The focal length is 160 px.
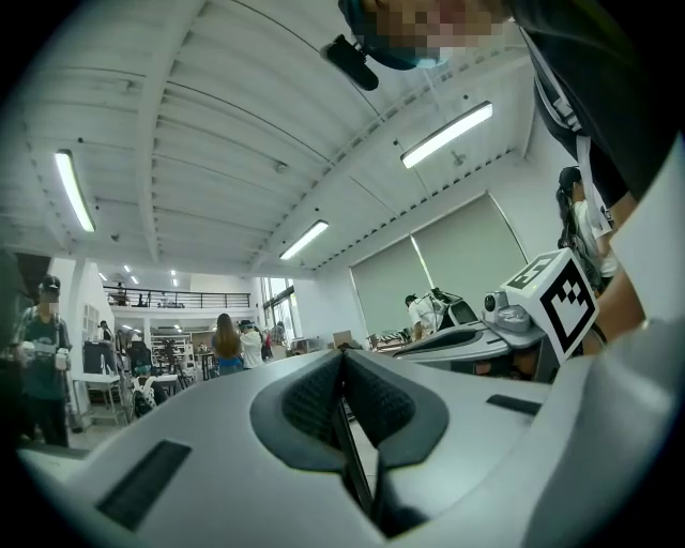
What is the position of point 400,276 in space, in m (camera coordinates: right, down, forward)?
(1.416, 0.108, 3.740)

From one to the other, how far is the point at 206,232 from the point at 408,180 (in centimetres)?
361.9

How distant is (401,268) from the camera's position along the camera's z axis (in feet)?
12.217

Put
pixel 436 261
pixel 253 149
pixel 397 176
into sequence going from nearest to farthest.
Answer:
pixel 253 149
pixel 397 176
pixel 436 261

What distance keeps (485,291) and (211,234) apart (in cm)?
538.2

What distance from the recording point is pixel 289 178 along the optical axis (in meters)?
1.920

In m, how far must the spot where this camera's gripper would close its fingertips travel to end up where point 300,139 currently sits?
2.095

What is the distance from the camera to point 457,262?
120.28 inches

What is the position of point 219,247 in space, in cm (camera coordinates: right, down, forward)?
(-240.7, -48.3, 274.1)

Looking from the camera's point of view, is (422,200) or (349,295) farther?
(349,295)

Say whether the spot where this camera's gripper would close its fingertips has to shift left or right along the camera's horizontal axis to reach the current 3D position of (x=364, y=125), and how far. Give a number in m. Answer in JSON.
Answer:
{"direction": "right", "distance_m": 0.254}

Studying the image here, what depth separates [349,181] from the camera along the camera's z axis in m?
2.273

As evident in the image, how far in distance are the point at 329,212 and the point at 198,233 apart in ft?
7.682

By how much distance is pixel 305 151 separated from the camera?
1627 mm

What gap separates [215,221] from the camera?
6.917 ft

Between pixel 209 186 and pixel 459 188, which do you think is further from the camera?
pixel 459 188

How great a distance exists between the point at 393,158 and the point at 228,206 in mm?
2492

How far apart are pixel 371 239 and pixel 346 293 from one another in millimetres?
1653

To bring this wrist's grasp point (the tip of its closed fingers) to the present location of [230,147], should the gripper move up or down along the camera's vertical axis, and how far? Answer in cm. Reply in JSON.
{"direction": "up", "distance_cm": 137.8}

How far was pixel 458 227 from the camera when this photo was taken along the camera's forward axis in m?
2.997

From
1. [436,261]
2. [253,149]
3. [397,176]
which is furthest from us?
[436,261]

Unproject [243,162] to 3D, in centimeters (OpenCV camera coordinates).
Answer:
(-112.7, -126.6, 147.6)

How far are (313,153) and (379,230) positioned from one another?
257.3cm

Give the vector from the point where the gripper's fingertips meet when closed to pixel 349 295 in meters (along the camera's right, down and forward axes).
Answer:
(0.206, 0.607, 4.319)

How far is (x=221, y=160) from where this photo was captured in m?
1.330

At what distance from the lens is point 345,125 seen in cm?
143.8
